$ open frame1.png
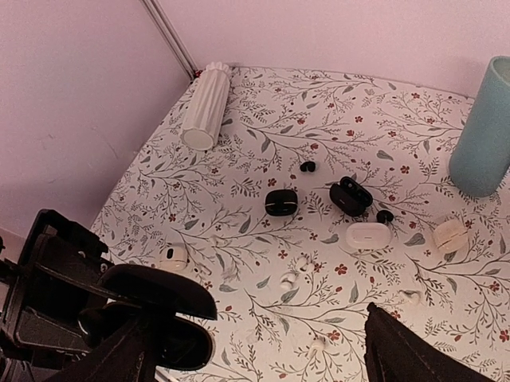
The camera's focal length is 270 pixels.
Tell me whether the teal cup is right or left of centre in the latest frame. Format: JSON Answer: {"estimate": "right"}
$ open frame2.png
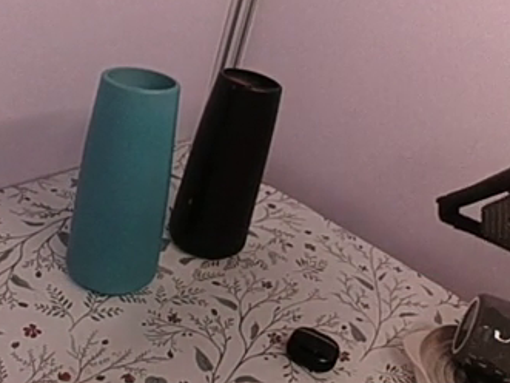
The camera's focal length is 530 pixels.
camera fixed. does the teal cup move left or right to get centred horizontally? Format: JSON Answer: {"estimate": "right"}
